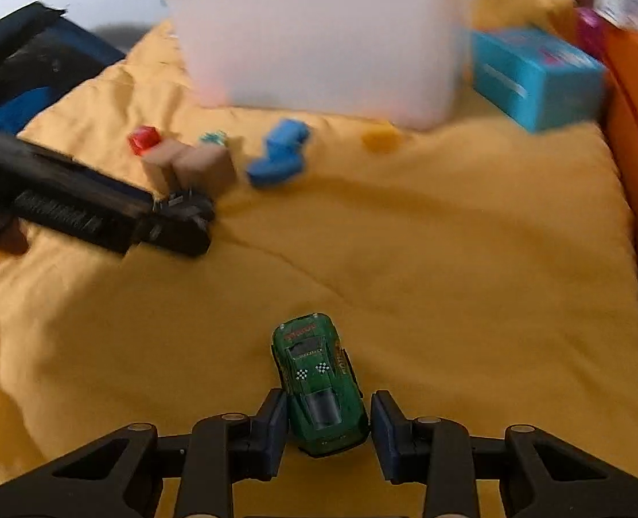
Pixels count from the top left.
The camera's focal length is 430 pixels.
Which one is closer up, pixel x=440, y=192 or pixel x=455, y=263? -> Pixel x=455, y=263.
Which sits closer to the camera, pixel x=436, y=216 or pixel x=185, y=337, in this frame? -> Pixel x=185, y=337.
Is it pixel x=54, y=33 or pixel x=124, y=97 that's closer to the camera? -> Pixel x=124, y=97.
